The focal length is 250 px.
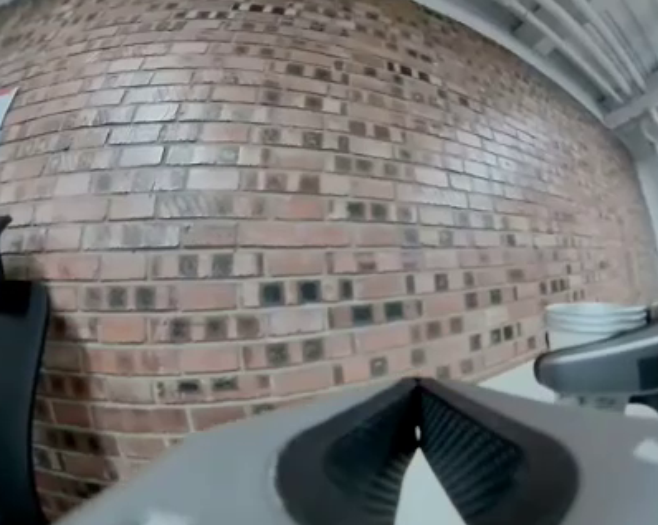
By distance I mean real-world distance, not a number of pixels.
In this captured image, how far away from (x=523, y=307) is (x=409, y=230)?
0.46m

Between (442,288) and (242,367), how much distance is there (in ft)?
1.56

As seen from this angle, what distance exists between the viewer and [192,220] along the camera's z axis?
1.627ft

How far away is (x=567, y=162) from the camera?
80.1 centimetres

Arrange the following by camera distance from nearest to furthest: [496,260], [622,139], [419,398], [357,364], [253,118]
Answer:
[419,398]
[357,364]
[253,118]
[496,260]
[622,139]

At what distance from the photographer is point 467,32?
0.80 m

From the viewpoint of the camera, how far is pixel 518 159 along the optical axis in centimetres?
70.8

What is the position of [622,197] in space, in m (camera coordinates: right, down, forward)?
(2.016, -0.479, 0.940)

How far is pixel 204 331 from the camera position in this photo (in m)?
0.47

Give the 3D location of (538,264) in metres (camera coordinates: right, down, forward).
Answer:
(0.695, 0.012, 0.645)

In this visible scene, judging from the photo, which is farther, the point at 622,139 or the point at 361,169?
the point at 622,139

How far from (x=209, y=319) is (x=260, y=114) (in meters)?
0.46

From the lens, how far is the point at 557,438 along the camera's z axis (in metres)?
0.04

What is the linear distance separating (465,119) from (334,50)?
48.1 cm

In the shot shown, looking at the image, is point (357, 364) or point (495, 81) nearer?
point (357, 364)

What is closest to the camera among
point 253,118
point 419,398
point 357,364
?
point 419,398

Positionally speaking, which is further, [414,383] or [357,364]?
[357,364]

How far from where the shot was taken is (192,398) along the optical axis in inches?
17.43

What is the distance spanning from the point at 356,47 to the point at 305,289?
75.6 cm

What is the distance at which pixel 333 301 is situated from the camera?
518mm

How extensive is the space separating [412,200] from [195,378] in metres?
0.61

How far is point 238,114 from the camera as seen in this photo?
0.55 metres

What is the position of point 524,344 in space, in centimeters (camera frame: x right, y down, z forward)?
(58.3, 26.4, 58.6)
